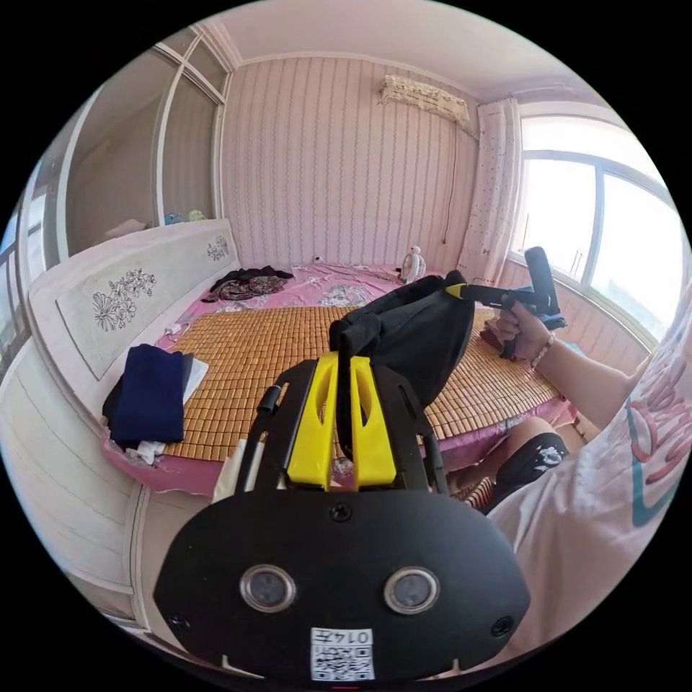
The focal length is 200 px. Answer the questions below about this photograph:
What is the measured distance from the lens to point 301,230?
6.195 feet

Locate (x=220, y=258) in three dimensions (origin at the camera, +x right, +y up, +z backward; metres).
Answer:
(-1.167, 0.848, -1.511)

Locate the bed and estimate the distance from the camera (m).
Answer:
[497,386], 0.668 m

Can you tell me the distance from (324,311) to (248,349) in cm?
48.2

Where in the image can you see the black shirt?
(414, 339)

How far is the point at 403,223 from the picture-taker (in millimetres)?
1952

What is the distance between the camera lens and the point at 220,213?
157.7cm

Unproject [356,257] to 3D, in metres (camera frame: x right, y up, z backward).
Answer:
(0.081, 1.058, -2.138)

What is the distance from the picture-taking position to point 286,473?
0.060 meters

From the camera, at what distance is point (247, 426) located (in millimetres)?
493

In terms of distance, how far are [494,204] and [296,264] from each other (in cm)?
231.5

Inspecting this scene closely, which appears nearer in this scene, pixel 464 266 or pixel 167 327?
pixel 167 327

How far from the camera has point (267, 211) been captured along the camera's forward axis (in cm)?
170.4

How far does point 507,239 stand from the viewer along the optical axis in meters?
1.515

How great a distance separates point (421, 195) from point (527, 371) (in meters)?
2.084

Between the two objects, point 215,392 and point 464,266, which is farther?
point 464,266

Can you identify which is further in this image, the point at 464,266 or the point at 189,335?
the point at 464,266

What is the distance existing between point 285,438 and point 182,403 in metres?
0.650

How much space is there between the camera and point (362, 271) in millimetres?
1867
